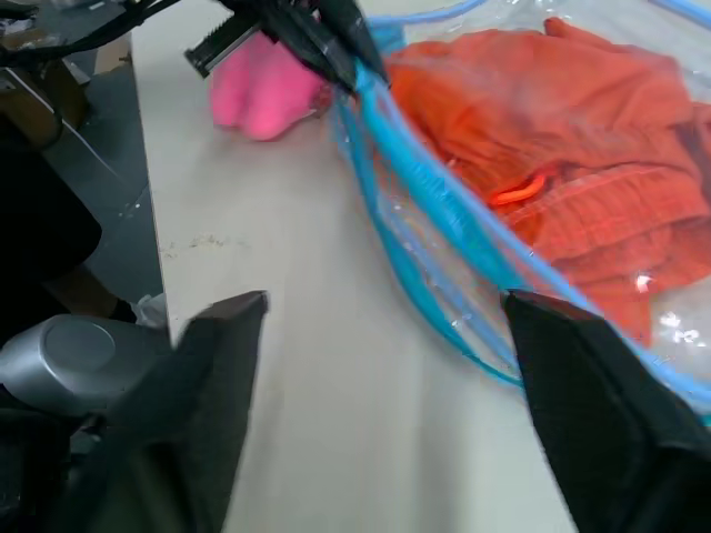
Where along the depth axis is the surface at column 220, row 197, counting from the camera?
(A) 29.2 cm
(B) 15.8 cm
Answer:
(A)
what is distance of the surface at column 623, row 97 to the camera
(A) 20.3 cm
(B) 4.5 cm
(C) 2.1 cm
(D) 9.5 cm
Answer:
(A)
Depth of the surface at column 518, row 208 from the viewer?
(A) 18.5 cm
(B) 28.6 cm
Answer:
(A)
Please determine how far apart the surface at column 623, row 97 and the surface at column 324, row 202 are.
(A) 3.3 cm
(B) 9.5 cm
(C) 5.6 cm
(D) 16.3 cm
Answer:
(D)
